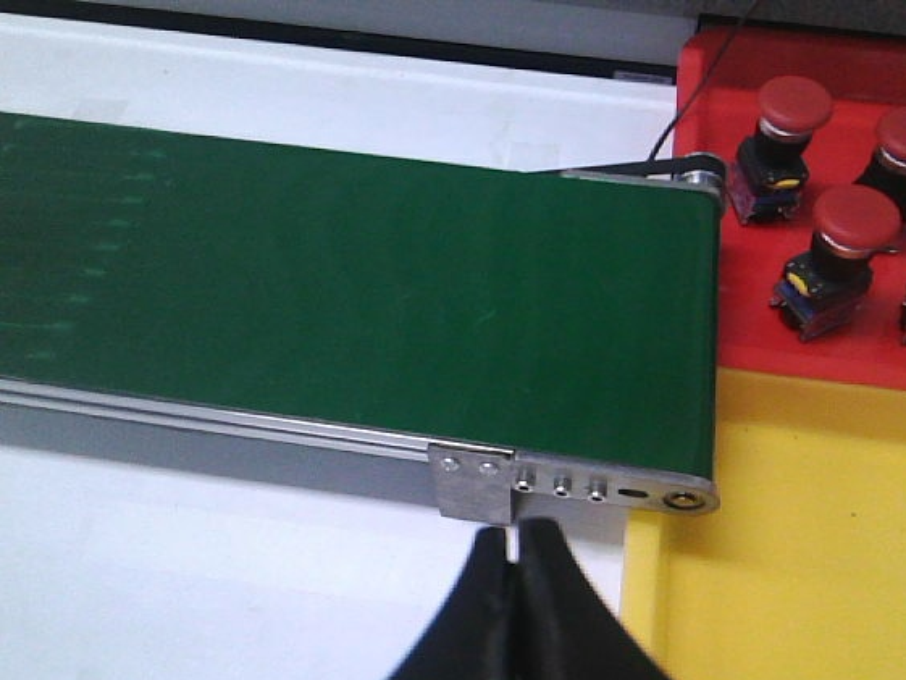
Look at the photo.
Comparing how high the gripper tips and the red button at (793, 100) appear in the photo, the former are lower.
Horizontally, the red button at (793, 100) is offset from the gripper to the right.
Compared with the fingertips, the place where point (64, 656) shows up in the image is lower.
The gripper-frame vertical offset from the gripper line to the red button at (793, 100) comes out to 56 mm up.
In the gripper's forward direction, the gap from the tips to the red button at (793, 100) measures 324 mm.
